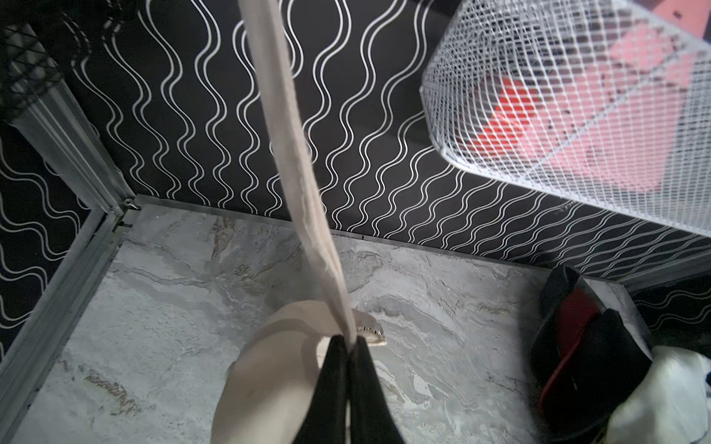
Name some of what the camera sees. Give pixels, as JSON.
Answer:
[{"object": "cream strap", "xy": [296, 153]}, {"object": "metal buckle", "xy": [371, 332]}]

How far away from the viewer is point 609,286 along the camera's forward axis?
63.5cm

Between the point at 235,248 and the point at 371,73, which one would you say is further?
the point at 235,248

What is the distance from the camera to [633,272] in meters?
0.64

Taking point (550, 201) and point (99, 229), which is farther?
point (550, 201)

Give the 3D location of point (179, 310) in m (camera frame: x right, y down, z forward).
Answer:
(-0.232, 0.128, 0.338)

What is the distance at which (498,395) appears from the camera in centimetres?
40.4

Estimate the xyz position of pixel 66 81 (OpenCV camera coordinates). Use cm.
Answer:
(-30.9, -13.1, 26.9)

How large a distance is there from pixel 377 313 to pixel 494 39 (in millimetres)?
369

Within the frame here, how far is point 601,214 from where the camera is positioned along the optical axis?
454 millimetres

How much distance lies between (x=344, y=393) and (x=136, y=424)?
13.94 inches

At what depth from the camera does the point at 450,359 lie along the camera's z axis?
1.350 feet

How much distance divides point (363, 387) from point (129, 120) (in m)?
0.41

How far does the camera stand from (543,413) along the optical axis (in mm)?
395

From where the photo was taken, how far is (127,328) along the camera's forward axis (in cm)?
31.3

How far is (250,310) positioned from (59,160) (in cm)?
29.3

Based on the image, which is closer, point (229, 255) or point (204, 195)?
point (229, 255)

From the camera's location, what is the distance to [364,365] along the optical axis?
0.08 meters
